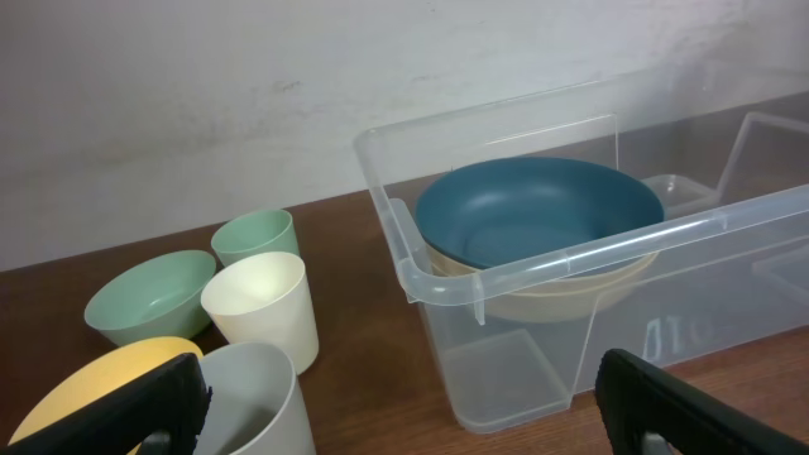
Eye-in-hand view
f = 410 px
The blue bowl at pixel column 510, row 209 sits 0.43 metres from the camera.
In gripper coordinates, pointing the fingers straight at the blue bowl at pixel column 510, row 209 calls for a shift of 0.11 metres to the right and 0.10 metres down.
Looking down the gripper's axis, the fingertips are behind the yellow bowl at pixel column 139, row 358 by 0.17 metres.
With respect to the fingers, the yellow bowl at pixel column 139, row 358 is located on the left.
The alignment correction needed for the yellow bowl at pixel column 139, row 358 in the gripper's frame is 0.21 metres to the left and 0.16 metres down.
